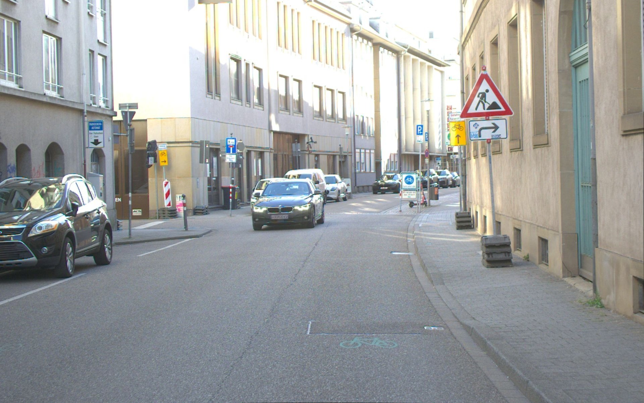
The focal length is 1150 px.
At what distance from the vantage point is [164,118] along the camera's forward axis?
47253 mm

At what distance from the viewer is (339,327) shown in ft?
38.1

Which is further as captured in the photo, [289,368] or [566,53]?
[566,53]

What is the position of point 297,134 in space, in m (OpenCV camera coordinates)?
(-1.30, -3.67, 67.36)

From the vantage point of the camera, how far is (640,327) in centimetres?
1041

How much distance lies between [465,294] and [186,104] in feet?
110

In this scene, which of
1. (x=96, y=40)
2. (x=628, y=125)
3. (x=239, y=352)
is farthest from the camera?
(x=96, y=40)

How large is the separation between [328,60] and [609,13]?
202ft

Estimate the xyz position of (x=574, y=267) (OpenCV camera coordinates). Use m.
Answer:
(3.31, 0.91, 14.96)

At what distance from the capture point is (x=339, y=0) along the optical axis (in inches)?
2981

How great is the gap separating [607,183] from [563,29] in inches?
153

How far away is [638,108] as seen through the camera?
10.8 meters

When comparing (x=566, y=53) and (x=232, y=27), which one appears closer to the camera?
(x=566, y=53)

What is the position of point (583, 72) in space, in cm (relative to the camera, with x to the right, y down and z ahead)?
(341, -161, 1489)

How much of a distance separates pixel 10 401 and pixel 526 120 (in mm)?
13668

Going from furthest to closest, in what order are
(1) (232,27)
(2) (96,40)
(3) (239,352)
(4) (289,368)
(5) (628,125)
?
(1) (232,27), (2) (96,40), (5) (628,125), (3) (239,352), (4) (289,368)

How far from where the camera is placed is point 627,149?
11.2 meters

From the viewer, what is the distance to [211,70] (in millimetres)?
48459

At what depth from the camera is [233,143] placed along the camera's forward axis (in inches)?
1827

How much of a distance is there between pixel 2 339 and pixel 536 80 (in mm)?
9753

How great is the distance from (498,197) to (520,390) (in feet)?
53.0

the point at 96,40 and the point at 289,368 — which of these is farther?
the point at 96,40

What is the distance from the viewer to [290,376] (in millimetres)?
8756
